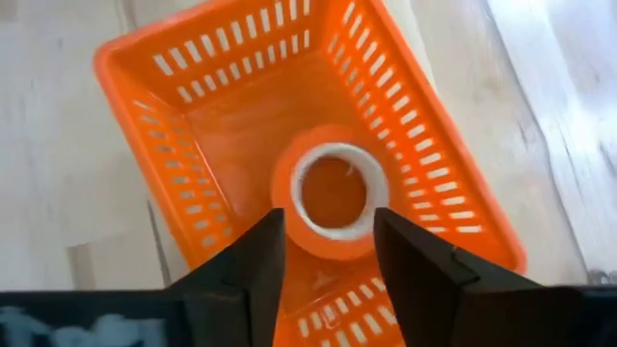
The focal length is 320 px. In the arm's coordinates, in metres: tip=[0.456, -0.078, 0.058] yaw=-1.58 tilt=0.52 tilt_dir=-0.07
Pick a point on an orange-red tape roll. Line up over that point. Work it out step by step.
Orange-red tape roll: at (328, 193)
Spot straight below the gripper: (326, 226)
Gap right in the picture ≈ 0.003 m
Gap up in the picture ≈ 0.018 m
Picture right, in the arm's axes = (cos(yaw), sin(yaw)) = (cos(-1.58), sin(-1.58)) = (-0.009, -1.000)
Picture up, in the arm's axes = (-sin(yaw), cos(yaw)) = (1.000, -0.009)
Move = gap right × picture right + gap up × picture up = 0.003 × (-0.009, -1.000) + 0.018 × (1.000, -0.009) = (0.018, -0.003) m
Target = tip + move = (0.456, -0.078) + (0.018, -0.003) = (0.474, -0.081) m
Distance to move = √(0.018² + (-0.003)²) = 0.018 m
Lined up before moving (within 0.02 m)? 0.018 < 0.02, so yes
